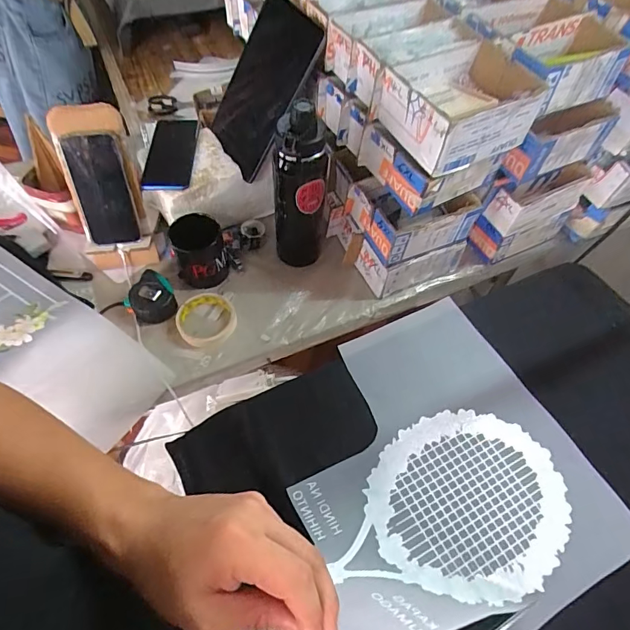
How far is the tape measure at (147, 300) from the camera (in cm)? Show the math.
Edge pixels: (141, 274), (172, 317)
Actual span: about 8.5 cm
Span in pixels = sqrt((172 - 141)^2 + (317 - 274)^2) = 53 px
Focal length: about 440 px
Distance from the camera = focal length * actual span / span in pixels = 440 * 8.5 / 53 = 70.6 cm
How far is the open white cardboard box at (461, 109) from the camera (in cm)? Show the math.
Edge pixels: (387, 131), (545, 84)
Actual span: about 21.5 cm
Span in pixels = sqrt((545 - 387)^2 + (131 - 84)^2) = 165 px
Distance from the camera = focal length * actual span / span in pixels = 440 * 21.5 / 165 = 57.3 cm
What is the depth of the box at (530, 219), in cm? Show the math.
Edge pixels: (469, 233), (590, 181)
Actual span: about 22.6 cm
Span in pixels = sqrt((590 - 469)^2 + (233 - 181)^2) = 132 px
Distance from the camera = focal length * actual span / span in pixels = 440 * 22.6 / 132 = 75.3 cm
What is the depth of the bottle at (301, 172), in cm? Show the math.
Edge pixels: (301, 98), (301, 267)
Actual span: about 26.6 cm
Span in pixels = 267 - 98 = 169 px
Distance from the camera = focal length * actual span / span in pixels = 440 * 26.6 / 169 = 69.3 cm
